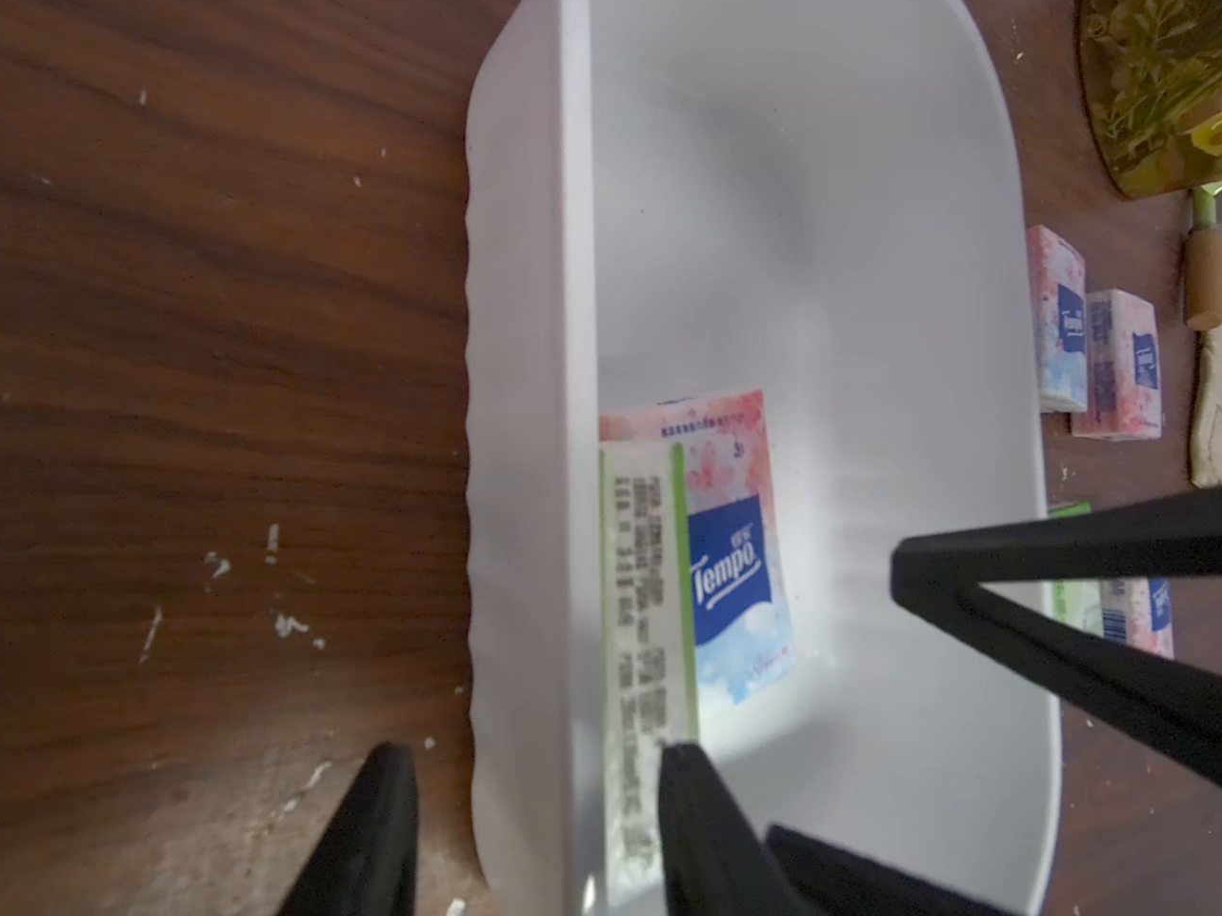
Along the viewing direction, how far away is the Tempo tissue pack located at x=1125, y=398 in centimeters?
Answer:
About 33.0 cm.
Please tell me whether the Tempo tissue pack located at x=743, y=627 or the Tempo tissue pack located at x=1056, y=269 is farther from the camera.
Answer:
That would be the Tempo tissue pack located at x=1056, y=269.
